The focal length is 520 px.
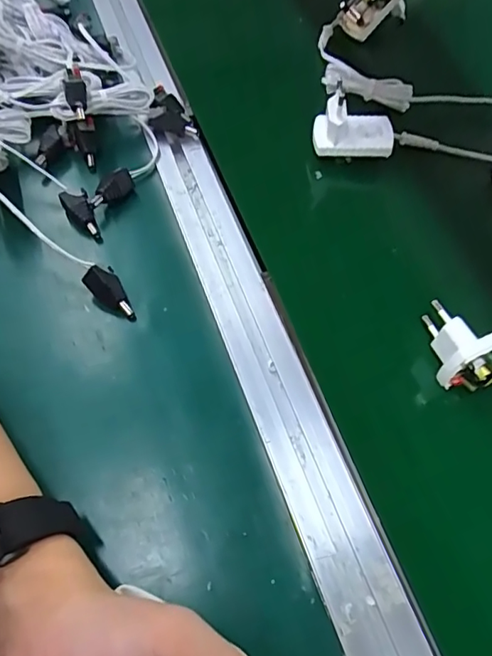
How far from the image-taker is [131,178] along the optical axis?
1.291ft

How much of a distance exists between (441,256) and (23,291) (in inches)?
14.51

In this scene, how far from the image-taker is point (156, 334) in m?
0.34

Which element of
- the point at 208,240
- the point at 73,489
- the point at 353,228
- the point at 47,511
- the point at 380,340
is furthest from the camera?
the point at 380,340

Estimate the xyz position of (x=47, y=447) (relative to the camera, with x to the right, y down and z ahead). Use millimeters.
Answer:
(-113, 69, 294)

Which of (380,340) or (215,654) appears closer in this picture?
(215,654)

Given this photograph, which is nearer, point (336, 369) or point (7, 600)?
point (7, 600)

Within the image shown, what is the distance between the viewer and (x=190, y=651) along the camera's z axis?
18.1cm

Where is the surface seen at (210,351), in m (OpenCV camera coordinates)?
(-0.023, 0.015, 0.328)

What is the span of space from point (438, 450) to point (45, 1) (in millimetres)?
608

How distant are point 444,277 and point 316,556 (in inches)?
13.10

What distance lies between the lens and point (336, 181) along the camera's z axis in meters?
0.43

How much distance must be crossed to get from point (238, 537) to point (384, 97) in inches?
14.50

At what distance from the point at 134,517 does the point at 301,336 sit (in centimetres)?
35.7

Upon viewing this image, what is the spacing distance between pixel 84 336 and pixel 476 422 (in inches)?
16.51

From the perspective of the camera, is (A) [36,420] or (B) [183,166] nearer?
(A) [36,420]

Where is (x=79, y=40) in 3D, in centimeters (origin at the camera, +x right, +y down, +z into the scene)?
(-14.6, -25.2, 46.4)

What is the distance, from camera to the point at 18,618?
0.685ft

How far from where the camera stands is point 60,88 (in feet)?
1.29

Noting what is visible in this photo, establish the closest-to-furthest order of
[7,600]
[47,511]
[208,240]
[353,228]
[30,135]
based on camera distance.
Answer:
1. [7,600]
2. [47,511]
3. [208,240]
4. [30,135]
5. [353,228]

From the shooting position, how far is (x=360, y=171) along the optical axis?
42.5 cm

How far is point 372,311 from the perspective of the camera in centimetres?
55.5

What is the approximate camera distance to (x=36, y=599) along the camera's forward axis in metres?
0.21
